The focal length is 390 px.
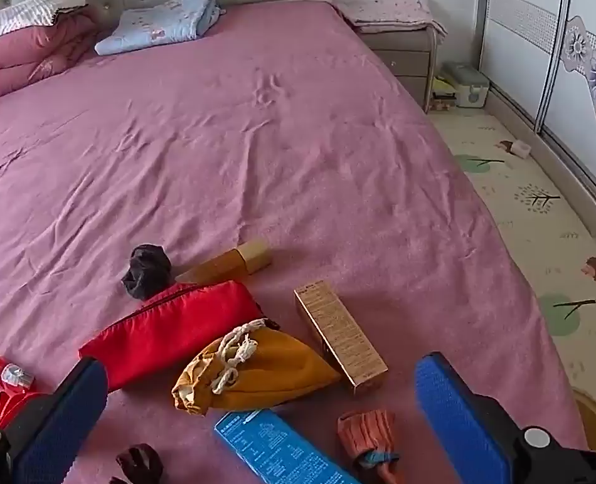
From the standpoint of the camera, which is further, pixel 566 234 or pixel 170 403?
pixel 566 234

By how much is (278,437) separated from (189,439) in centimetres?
9.8

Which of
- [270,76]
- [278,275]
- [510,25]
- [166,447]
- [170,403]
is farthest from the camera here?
[510,25]

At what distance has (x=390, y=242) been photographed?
495mm

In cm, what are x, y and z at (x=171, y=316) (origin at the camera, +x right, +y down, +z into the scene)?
(-12.9, 7.6, 37.4)

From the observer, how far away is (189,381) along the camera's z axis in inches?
11.39

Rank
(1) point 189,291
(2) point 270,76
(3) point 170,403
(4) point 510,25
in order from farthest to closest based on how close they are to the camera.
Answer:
(4) point 510,25, (2) point 270,76, (1) point 189,291, (3) point 170,403

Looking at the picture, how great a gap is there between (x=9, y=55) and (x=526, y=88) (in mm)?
2311

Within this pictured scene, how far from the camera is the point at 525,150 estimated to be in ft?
5.118

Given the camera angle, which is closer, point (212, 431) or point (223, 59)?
point (212, 431)

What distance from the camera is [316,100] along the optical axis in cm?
79.3

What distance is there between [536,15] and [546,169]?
2.356ft

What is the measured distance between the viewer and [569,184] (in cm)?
133.0

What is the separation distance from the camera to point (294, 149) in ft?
2.139

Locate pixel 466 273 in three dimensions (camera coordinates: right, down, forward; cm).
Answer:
(21.6, 3.9, 45.9)

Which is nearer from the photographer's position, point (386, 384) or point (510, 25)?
point (386, 384)

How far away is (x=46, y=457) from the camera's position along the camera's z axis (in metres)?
0.067

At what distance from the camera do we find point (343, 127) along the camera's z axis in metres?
0.702

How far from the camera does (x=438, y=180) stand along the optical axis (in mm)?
592

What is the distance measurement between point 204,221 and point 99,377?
0.446 meters

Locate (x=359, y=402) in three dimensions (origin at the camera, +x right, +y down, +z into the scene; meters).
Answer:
(0.061, 0.152, 0.343)

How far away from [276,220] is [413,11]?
1.656 m

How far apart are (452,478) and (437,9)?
7.162 feet
